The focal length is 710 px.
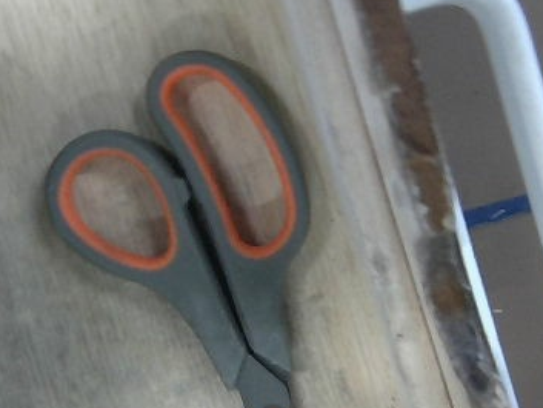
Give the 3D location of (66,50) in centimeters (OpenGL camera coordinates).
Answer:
(-6.5, 4.9, -22.3)

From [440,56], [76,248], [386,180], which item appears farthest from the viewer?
[440,56]

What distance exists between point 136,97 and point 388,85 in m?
0.096

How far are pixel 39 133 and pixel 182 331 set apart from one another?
0.080 m

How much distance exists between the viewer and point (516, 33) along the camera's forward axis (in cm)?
18.7

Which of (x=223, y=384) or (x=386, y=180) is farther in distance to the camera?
(x=223, y=384)

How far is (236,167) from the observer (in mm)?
229

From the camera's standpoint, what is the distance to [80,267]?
0.230 meters

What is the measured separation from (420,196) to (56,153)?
4.82 inches

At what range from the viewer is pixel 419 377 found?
19.7cm

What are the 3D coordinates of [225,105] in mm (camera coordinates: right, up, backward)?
(-15, 31, -227)

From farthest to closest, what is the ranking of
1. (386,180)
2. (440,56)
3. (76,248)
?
(440,56)
(76,248)
(386,180)

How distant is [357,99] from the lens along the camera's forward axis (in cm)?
17.9

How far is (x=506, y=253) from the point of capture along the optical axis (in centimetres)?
35.2

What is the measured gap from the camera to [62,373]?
23.3cm

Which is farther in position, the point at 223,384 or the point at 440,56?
the point at 440,56

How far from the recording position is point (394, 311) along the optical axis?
0.643 ft

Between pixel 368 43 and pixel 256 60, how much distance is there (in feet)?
0.236

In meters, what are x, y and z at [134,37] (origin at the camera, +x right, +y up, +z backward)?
(-0.043, 0.053, -0.224)

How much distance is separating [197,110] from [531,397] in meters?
0.235

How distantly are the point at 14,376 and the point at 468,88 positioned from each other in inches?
9.37

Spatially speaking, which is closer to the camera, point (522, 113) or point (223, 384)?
point (522, 113)

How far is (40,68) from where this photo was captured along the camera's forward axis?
0.733 ft
